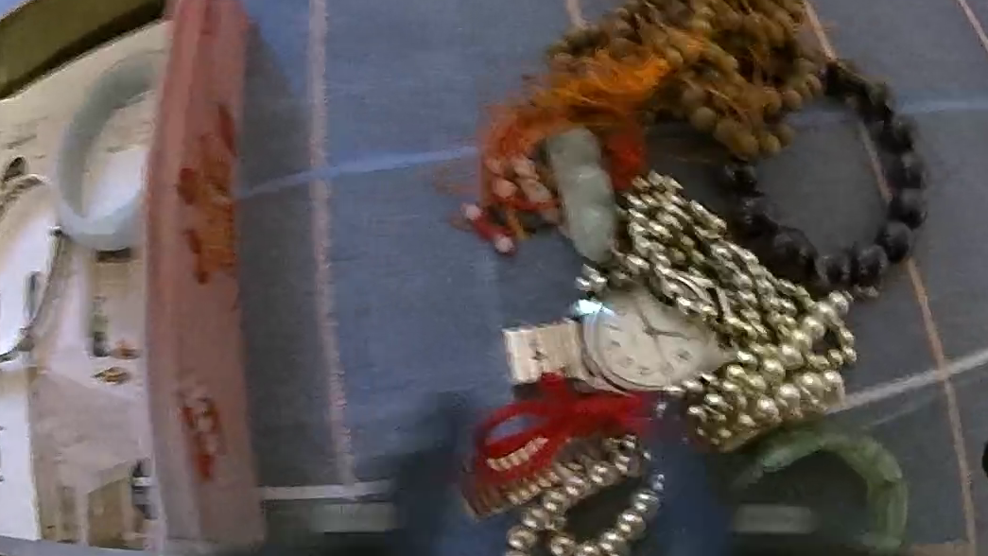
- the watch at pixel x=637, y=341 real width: 3.3 cm.
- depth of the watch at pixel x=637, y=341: 14.5 cm.
